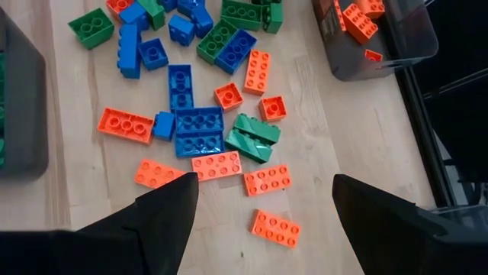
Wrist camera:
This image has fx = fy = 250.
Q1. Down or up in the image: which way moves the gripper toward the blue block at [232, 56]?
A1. up

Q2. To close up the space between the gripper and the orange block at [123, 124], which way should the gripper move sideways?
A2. left

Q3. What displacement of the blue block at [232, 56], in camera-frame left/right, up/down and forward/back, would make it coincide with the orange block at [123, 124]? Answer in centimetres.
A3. 13.6 to the left / 10.3 down / 5.1 back

